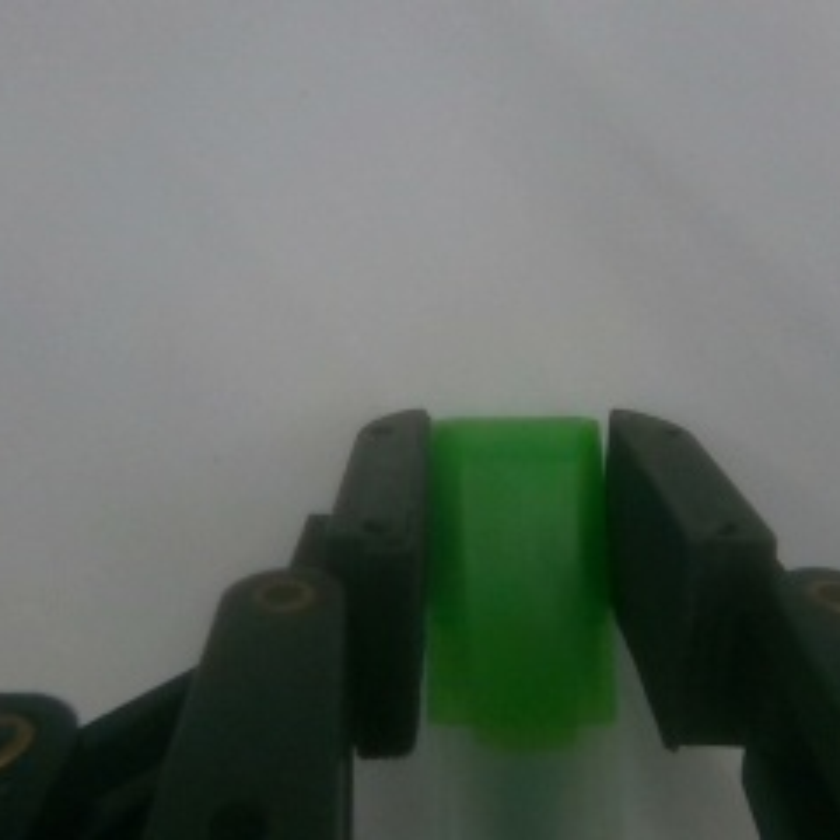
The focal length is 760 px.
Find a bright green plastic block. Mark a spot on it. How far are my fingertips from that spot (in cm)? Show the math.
Where the fingertips would meet: pixel (510, 464), depth ≈ 11.2 cm
Bright green plastic block: pixel (519, 603), depth ≈ 8.8 cm
Ahead = object depth − fingertip depth = 8.8 − 11.2 = -2.4 cm
Right of the fingertips ≈ -0.1 cm
Down from the fingertips ≈ 1.5 cm
Distance = √(ahead² + right² + down²) = √((-2.4)² + (-0.1)² + 1.5²) = 2.8 cm
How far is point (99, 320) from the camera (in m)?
0.124
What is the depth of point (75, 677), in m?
0.111
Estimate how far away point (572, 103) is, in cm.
13.2
